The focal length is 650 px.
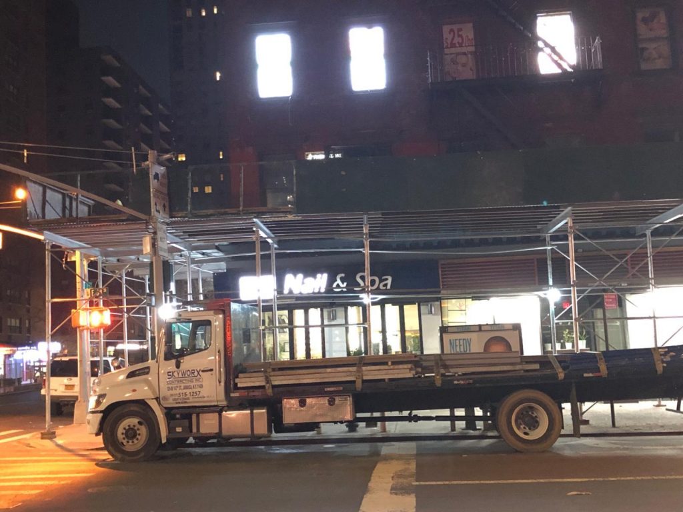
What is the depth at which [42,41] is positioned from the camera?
71438 millimetres

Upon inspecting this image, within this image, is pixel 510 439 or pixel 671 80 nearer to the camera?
pixel 510 439

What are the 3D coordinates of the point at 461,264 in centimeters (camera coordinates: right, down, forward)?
(365, 25, 1991)

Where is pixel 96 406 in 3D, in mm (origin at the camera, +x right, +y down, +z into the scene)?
(-4331, 2657, 11539)

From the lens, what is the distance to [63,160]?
7375 cm

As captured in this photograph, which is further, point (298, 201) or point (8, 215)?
point (8, 215)

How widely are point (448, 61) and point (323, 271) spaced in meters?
7.71

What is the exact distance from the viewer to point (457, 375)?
1137 centimetres

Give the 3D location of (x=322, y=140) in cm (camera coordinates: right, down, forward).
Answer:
(-61, -369, 2084)

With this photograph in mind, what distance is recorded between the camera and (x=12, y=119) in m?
63.9

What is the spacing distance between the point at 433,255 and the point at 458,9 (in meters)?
7.97

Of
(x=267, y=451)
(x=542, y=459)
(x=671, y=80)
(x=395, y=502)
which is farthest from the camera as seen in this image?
(x=671, y=80)

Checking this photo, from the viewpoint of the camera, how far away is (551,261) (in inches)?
770

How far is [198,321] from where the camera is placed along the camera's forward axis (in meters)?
11.7

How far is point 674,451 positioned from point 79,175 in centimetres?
1336

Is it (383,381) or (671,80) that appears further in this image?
(671,80)

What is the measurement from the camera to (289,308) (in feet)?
68.2

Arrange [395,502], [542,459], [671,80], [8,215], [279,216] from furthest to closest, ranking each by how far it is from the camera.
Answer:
1. [8,215]
2. [671,80]
3. [279,216]
4. [542,459]
5. [395,502]

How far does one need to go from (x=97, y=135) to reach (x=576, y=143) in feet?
221

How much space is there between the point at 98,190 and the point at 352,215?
6.31m

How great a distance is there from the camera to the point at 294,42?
21.3 m

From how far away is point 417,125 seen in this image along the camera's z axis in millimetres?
20422

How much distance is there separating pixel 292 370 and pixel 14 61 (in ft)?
218
